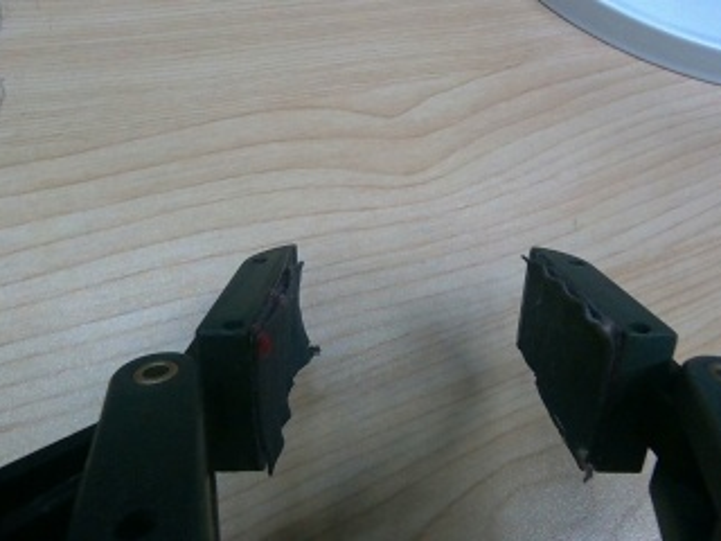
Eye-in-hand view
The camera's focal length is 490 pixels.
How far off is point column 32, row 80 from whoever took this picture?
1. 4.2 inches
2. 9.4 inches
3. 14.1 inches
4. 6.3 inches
4

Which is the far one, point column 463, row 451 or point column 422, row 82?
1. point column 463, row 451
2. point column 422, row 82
2

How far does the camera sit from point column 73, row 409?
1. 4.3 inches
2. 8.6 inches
1

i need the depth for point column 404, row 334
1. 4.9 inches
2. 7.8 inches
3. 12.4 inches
1

